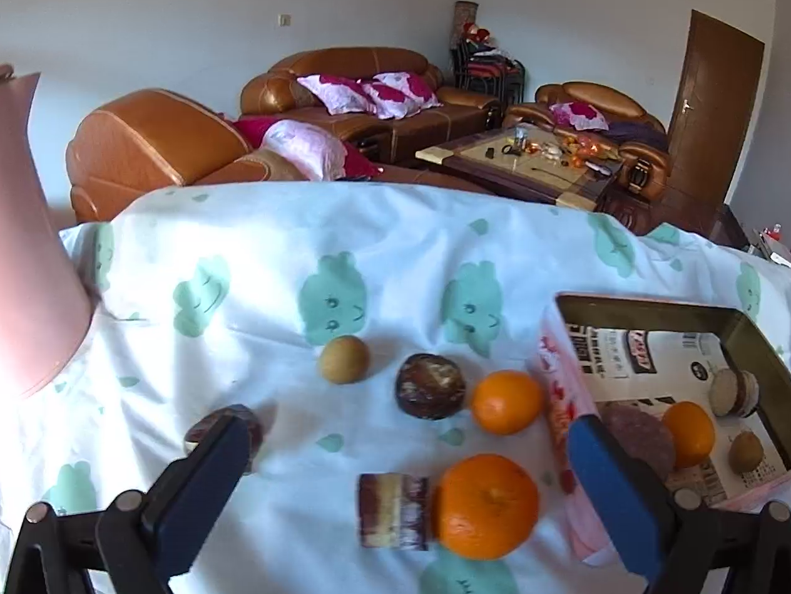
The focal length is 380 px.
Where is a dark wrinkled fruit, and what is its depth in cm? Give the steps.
Location: (430, 388)
Endpoints: (395, 381), (465, 392)
Span in the image = sqrt((465 - 395)^2 + (392 - 381)^2) = 71 px
Actual span: about 3.7 cm
Depth = focal length * actual span / span in the image = 380 * 3.7 / 71 = 19.8 cm
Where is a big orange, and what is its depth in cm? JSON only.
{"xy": [485, 498], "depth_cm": 13.5}
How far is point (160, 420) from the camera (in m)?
0.167
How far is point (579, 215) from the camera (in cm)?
26.8
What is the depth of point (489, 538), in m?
0.128
